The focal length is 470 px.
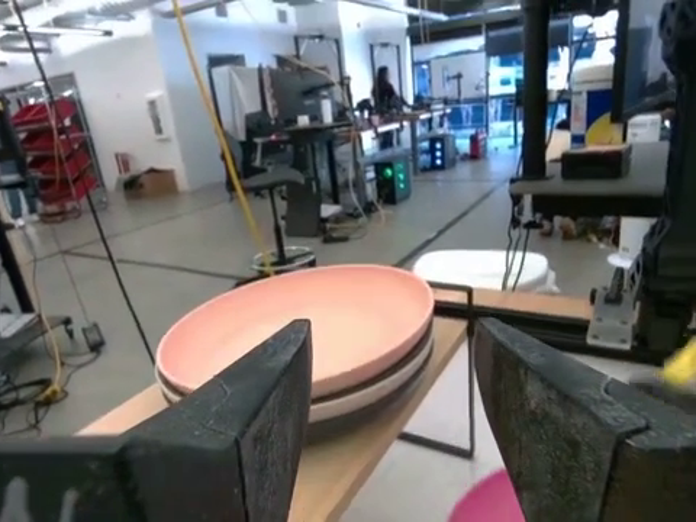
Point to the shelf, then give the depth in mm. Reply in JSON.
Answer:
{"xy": [366, 450], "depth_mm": 273}

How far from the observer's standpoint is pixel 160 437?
0.058 m

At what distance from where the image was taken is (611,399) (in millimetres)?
66

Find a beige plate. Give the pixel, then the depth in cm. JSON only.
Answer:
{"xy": [373, 390], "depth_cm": 27.4}

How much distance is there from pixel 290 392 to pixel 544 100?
3.225 feet

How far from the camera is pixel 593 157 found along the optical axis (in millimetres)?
862

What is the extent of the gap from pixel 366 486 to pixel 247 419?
424 millimetres

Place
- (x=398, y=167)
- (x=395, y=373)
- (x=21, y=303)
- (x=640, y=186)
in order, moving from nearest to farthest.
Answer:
(x=395, y=373), (x=640, y=186), (x=21, y=303), (x=398, y=167)

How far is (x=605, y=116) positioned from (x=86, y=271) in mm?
3969

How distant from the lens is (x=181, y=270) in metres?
3.654

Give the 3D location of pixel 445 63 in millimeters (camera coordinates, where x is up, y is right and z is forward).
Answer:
(2173, 1077, 5131)

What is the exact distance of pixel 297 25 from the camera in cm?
551.4

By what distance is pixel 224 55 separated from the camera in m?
5.738

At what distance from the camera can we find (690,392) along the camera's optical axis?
49.8 centimetres

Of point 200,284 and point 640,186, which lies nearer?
point 640,186

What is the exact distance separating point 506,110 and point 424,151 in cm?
99.3

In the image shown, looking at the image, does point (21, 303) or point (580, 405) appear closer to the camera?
point (580, 405)

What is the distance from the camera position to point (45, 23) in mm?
5696

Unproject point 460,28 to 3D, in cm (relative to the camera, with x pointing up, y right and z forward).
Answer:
(257.6, 124.6, 516.1)
